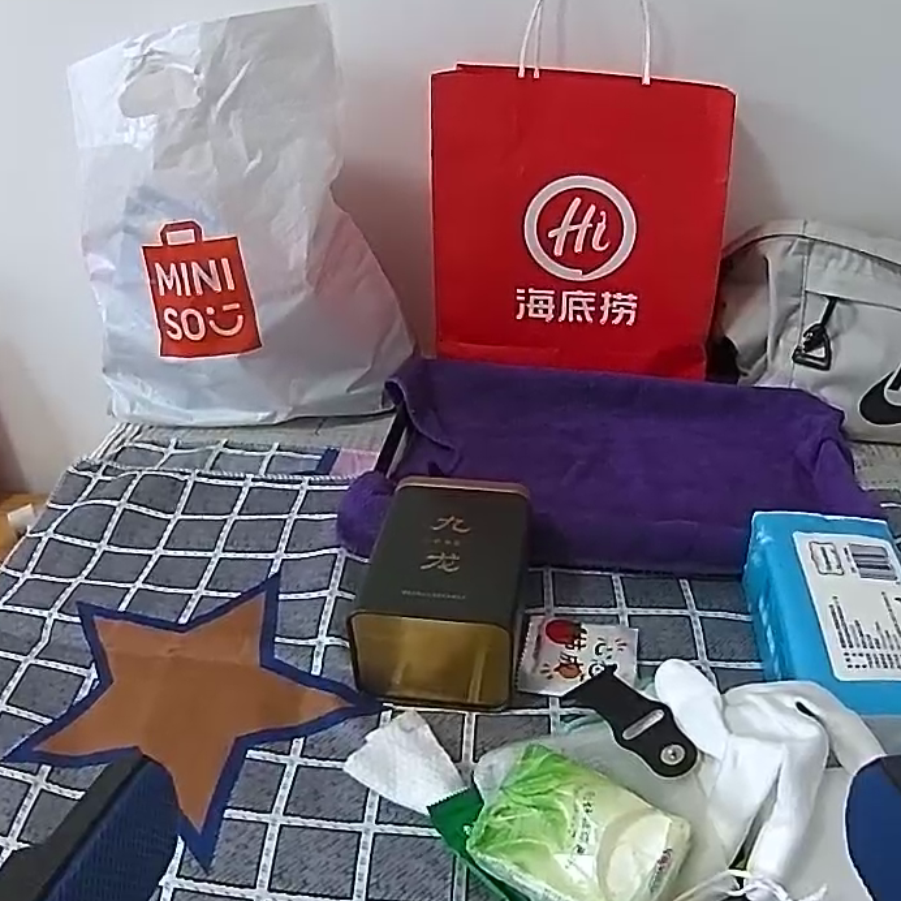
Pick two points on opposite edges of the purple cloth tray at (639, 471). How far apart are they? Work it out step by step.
True size: about 34.4 cm
Opposite edges: (383, 457), (855, 482)
Size in pixels = sqrt((855 - 383)^2 + (482 - 457)^2) = 473 px
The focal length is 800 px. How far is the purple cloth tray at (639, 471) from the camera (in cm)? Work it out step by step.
Distance from the camera = focal length * true size / size in pixels = 800 * 34.4 / 473 = 58.2 cm
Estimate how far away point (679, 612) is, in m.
0.467
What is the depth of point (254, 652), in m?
0.423
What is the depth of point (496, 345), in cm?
64.4
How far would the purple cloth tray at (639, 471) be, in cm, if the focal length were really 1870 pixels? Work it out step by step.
Distance from the camera = focal length * true size / size in pixels = 1870 * 34.4 / 473 = 136.0 cm
